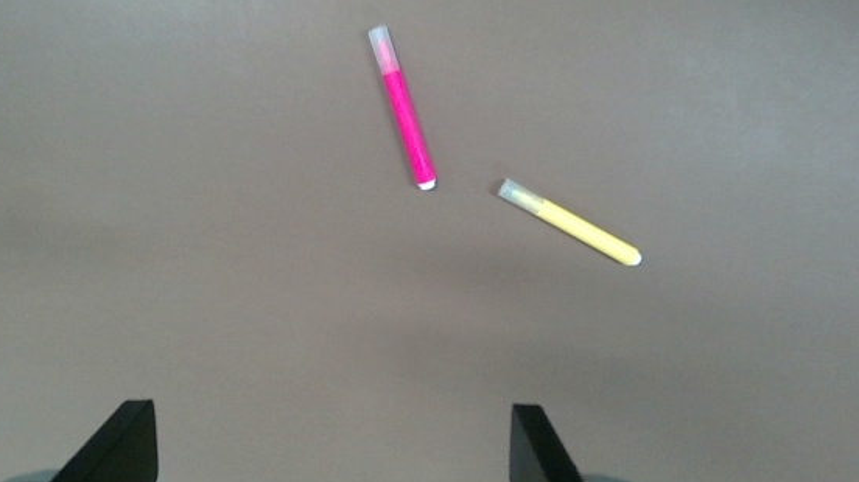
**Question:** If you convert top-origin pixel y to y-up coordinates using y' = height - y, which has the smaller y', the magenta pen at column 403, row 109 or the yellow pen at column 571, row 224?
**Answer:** the yellow pen

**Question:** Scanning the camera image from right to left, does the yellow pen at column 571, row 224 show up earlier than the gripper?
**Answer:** yes

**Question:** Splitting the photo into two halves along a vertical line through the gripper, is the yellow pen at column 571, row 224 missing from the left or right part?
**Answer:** left

